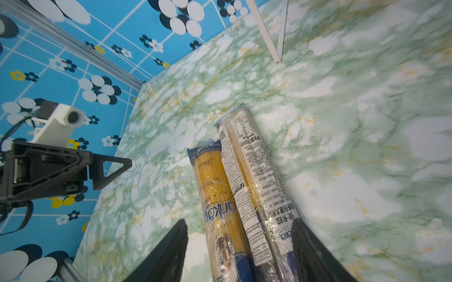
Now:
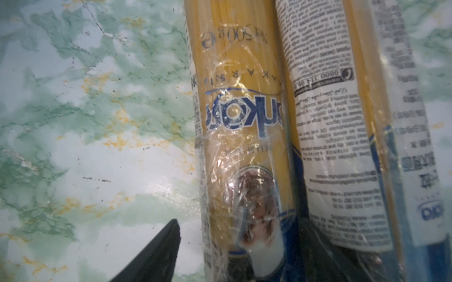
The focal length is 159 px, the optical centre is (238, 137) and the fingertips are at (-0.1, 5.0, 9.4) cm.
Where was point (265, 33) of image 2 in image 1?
[220, 177]
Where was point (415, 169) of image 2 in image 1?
[273, 216]
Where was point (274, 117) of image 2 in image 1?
[227, 209]
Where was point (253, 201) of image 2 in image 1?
[222, 251]
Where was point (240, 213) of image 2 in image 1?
[218, 258]
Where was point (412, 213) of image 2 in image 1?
[277, 238]
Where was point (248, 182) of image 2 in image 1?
[219, 242]
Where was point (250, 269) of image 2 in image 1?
out of view
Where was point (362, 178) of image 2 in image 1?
[254, 227]
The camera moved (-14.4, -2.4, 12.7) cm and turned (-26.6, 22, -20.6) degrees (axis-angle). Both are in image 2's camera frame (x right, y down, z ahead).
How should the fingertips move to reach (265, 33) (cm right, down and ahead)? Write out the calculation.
Same point in image 1: (220, 177)
Lens distortion: small
With the camera's turn undone = (220, 177) rotated by (26.6, -22, 20.6) degrees = (151, 80)
Shift in x = 151 − 265 = -114 px
Pixels from centre = 151 − 238 = -87 px
Depth = (focal length × move right − pixels from centre × move ahead) ÷ shift = (159 × (-14.4) − (-87) × 12.7) ÷ (-114) = (-2289.6 − (-1104.9)) ÷ (-114) = -1184.7 ÷ (-114) = 10.4 cm
Right of the camera ≈ 1.8 cm
Down from the camera ≈ -6.4 cm
From the fingertips = (right, down, depth) − fingertips = (1.8, -6.4, 10.4) − (-0.1, 5.0, 9.4) = (1.9, -11.4, 1.0) cm
Would the fingertips close on that exact spot? no
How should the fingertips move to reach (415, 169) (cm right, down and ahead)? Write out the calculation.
Same point in image 1: (273, 216)
Lens distortion: small
With the camera's turn undone = (273, 216) rotated by (26.6, -22, 20.6) degrees = (196, 133)
Shift in x = 196 − 415 = -219 px
Pixels from centre = 196 − 238 = -42 px
Depth = (focal length × move right − pixels from centre × move ahead) ÷ shift = (159 × (-14.4) − (-42) × 12.7) ÷ (-219) = (-2289.6 − (-533.4)) ÷ (-219) = -1756.2 ÷ (-219) = 8.0 cm
Right of the camera = (x − centre x) × depth ÷ focal length = (415 − 238) × 8.0 ÷ 159 = 8.9 cm
Down from the camera = (y − centre y) × depth ÷ focal length = (169 − 137) × 8.0 ÷ 159 = 1.6 cm
From the fingertips = (right, down, depth) − fingertips = (8.9, 1.6, 8.0) − (-0.1, 5.0, 9.4) = (9.0, -3.4, -1.4) cm
Would the fingertips close on that exact spot? no
